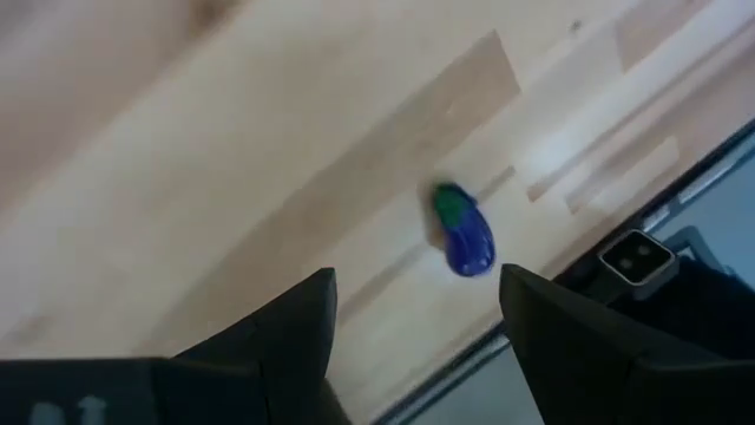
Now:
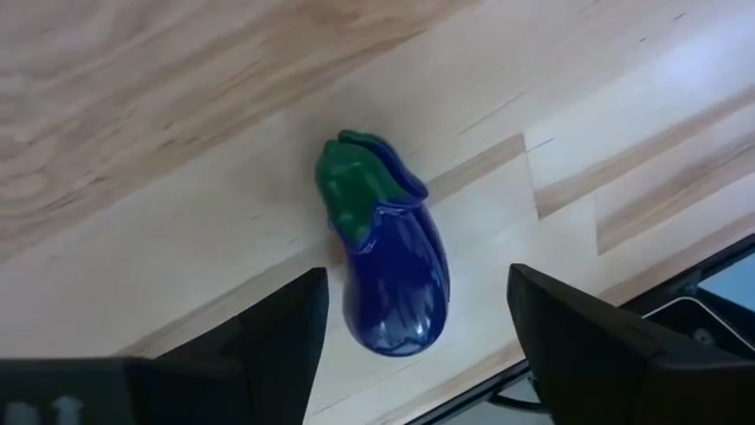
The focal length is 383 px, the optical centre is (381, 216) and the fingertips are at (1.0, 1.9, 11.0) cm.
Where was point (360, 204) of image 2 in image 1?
[454, 215]
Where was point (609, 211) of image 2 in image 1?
[570, 190]
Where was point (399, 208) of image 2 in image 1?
[469, 212]
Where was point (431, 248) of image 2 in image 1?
[484, 226]
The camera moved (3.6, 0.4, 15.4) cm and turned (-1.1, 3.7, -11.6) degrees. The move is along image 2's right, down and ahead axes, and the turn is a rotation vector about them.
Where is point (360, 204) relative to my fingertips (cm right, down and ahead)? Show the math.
Match in image 1: (454, 215)
Lens distortion: small
Corrected for the turn = (454, 215) rotated by (1.1, -3.7, 11.6) degrees = (428, 220)
Parallax in x = 428 - 360 = 68 px
Pixels from centre = 428 - 381 = 47 px
Depth = (focal length * move right - pixels from centre * move ahead) / parallax = (383 * 3.6 - 47 * 15.4) / 68 = (1378.8 - 723.8) / 68 = 655 / 68 = 9.6 cm
Right of the camera = (x - centre x) * depth / focal length = (360 - 381) * 9.6 / 383 = -0.5 cm
Down from the camera = (y - centre y) * depth / focal length = (204 - 216) * 9.6 / 383 = -0.3 cm
Offset = (right, down, depth) - fingertips = (-0.5, -0.3, 9.6) - (1.0, 1.9, 11.0) = (-1.5, -2.2, -1.4) cm
Would the fingertips close on that exact spot? no
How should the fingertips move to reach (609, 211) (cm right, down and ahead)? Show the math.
Match in image 1: (570, 190)
Lens distortion: small
Corrected for the turn = (570, 190) rotated by (1.1, -3.7, 11.6) degrees = (542, 219)
Parallax in x = 542 - 609 = -67 px
Pixels from centre = 542 - 381 = 161 px
Depth = (focal length * move right - pixels from centre * move ahead) / parallax = (383 * 3.6 - 161 * 15.4) / (-67) = (1378.8 - 2479.4) / (-67) = -1100.6 / (-67) = 16.4 cm
Right of the camera = (x - centre x) * depth / focal length = (609 - 381) * 16.4 / 383 = 9.8 cm
Down from the camera = (y - centre y) * depth / focal length = (211 - 216) * 16.4 / 383 = -0.2 cm
Offset = (right, down, depth) - fingertips = (9.8, -0.2, 16.4) - (1.0, 1.9, 11.0) = (8.8, -2.1, 5.4) cm
Would the fingertips close on that exact spot? no
